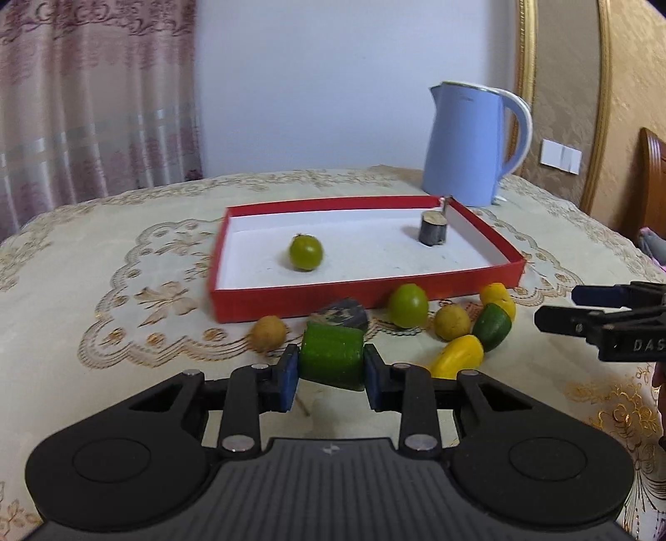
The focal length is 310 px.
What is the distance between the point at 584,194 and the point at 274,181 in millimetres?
1089

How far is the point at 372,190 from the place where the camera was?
1.821 feet

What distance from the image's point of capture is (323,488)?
48 millimetres

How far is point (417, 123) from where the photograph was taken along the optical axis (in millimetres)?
1027

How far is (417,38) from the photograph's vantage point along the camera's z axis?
824 mm

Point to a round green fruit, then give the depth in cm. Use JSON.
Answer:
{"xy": [306, 252], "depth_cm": 29.8}

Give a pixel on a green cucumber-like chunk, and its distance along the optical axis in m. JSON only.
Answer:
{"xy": [333, 360], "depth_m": 0.133}

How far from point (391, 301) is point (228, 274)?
0.543ft

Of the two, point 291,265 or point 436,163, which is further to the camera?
point 436,163

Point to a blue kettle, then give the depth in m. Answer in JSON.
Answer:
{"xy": [470, 146], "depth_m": 0.479}

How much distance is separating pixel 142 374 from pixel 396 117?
44.87 inches

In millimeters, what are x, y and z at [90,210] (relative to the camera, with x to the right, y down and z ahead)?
(-470, -128, 467)

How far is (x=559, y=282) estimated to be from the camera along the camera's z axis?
0.319 m

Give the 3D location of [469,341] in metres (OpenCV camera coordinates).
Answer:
(0.095, 0.044, 0.194)

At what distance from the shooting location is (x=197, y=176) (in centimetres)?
127.6

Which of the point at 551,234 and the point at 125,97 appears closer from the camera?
the point at 551,234

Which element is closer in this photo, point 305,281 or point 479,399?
point 479,399

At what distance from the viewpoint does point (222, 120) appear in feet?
3.739

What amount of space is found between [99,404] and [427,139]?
3.917ft

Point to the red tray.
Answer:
(366, 297)

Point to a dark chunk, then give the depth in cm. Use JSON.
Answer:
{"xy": [344, 314], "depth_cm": 21.9}

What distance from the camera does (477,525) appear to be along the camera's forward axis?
0.035 m
